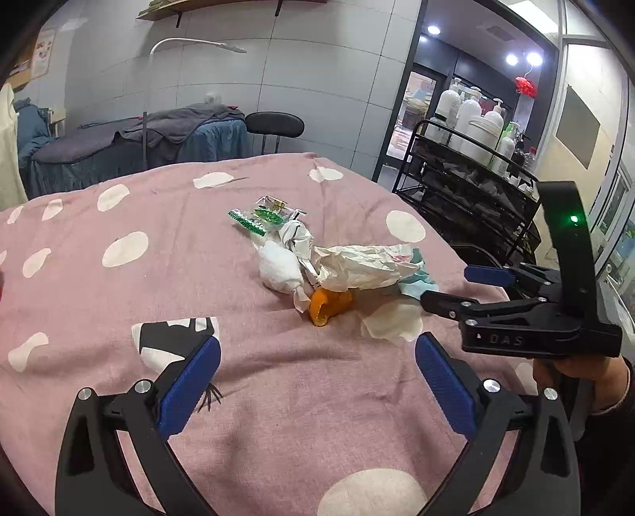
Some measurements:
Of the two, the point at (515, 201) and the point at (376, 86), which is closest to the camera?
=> the point at (515, 201)
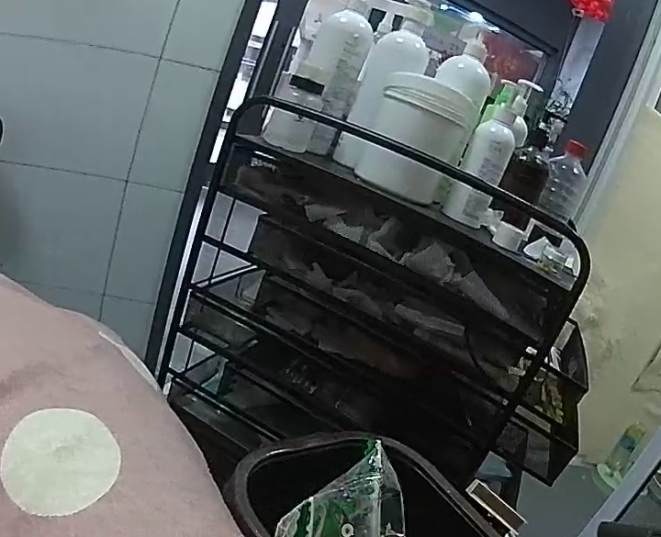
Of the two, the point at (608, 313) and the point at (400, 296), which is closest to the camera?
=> the point at (400, 296)
